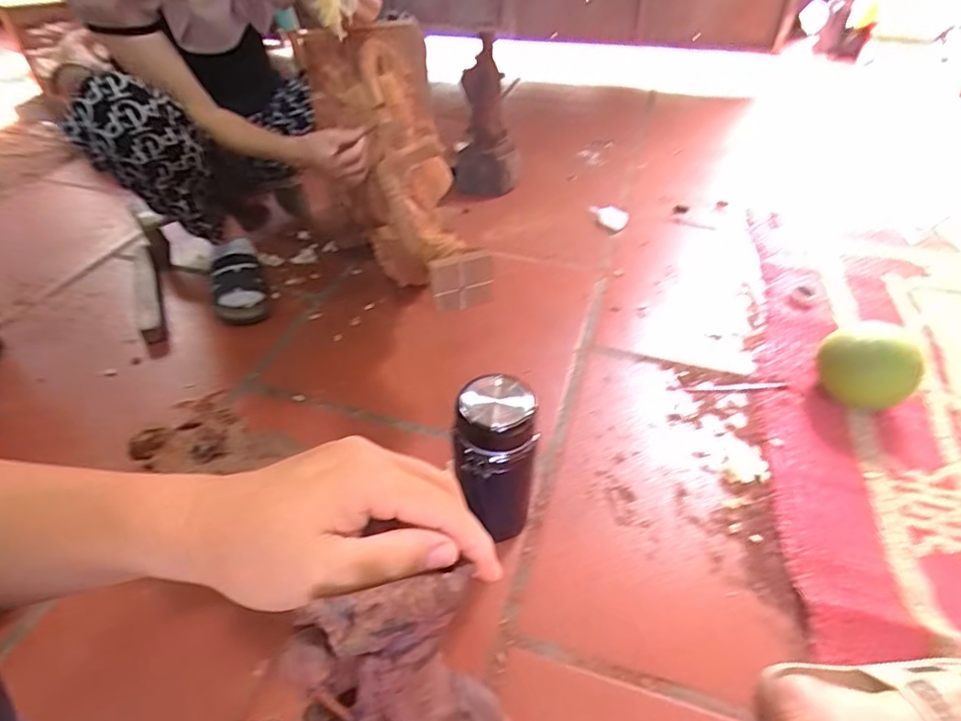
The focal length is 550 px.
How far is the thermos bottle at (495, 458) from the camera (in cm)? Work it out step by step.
Opposite edges: (508, 375), (495, 542)
Physical span ≈ 20.1 cm
Span in pixels = √((508 − 495)² + (542 − 375)²) = 168 px
Distance = focal length × physical span ÷ span in pixels = 550 × 20.1 ÷ 168 = 65.8 cm
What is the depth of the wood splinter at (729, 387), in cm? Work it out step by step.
Opposite edges: (683, 388), (787, 386)
Physical span ≈ 17.2 cm
Span in pixels = √((787 − 683)² + (388 − 386)²) = 104 px
Distance = focal length × physical span ÷ span in pixels = 550 × 17.2 ÷ 104 = 91.0 cm
